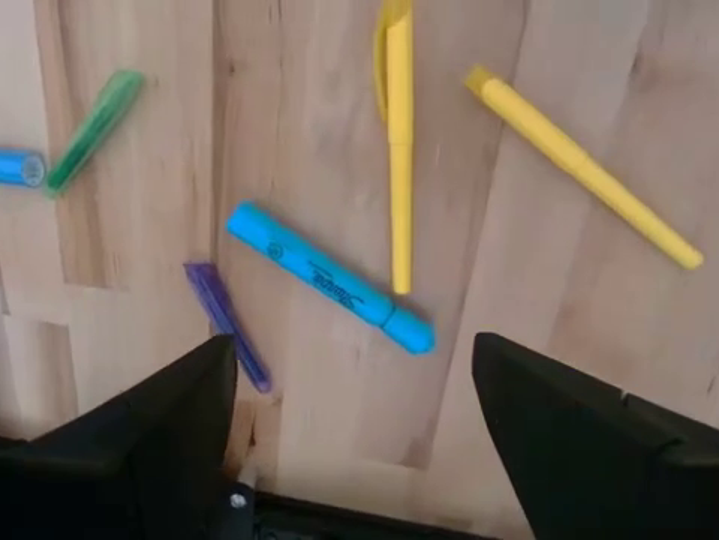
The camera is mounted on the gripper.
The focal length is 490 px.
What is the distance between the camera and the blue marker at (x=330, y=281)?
I'd estimate 9.5 in.
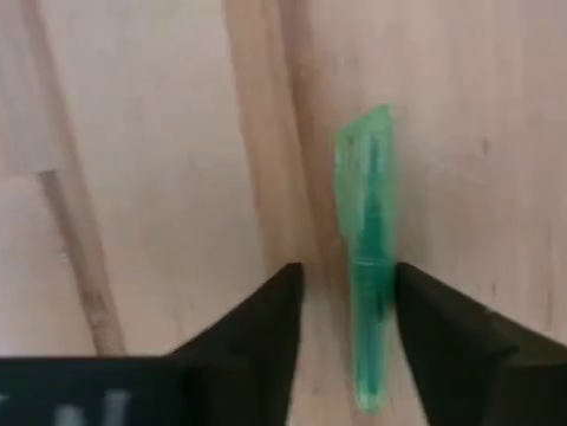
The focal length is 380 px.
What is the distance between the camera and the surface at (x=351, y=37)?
I'd estimate 3.3 in.
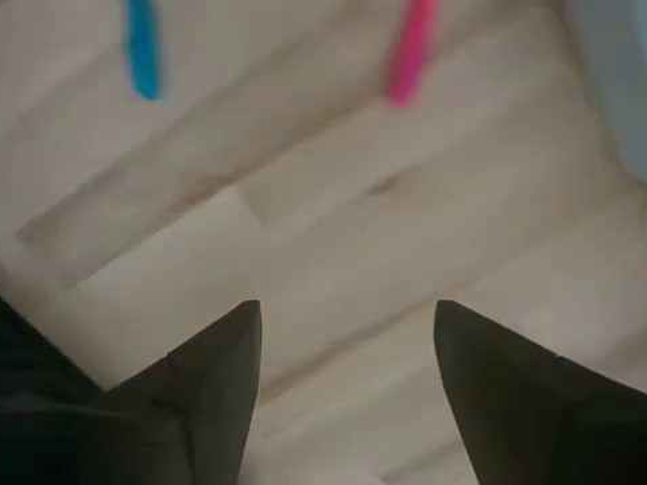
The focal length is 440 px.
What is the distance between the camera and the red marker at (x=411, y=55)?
I'd estimate 9.1 in.
